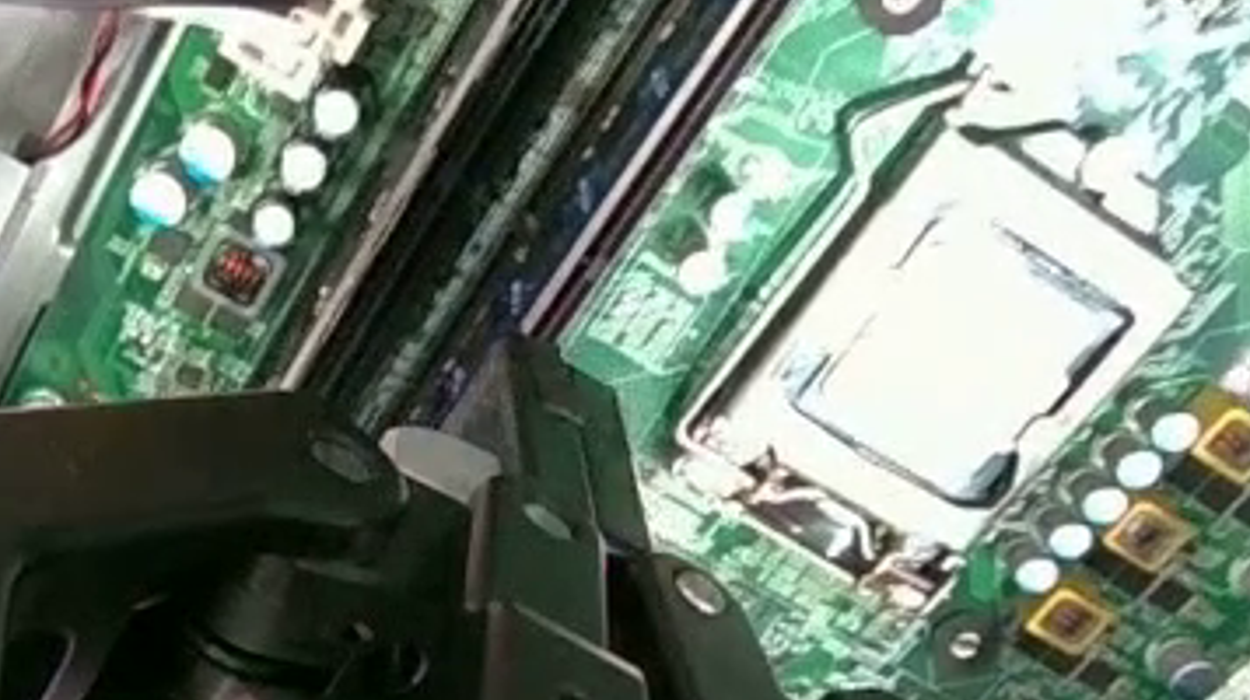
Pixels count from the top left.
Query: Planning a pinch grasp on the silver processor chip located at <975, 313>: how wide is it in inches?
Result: Approx. 2.6 inches
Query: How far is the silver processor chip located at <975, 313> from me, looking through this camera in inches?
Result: Approx. 7.8 inches
